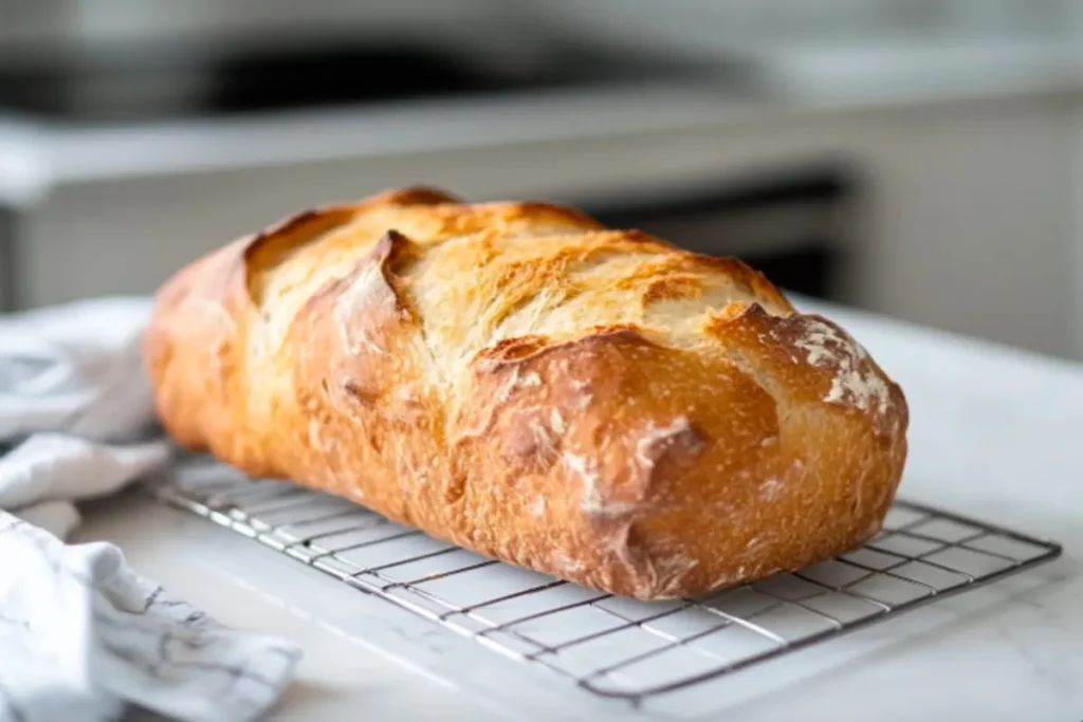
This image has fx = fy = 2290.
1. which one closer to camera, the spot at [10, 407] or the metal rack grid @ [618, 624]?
the metal rack grid @ [618, 624]
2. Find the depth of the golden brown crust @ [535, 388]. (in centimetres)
68.5 cm
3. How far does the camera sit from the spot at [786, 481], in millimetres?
682 mm
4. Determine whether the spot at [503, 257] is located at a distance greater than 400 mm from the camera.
yes
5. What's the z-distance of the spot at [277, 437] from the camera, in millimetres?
778 mm
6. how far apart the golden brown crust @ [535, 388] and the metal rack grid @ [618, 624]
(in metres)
0.075 m
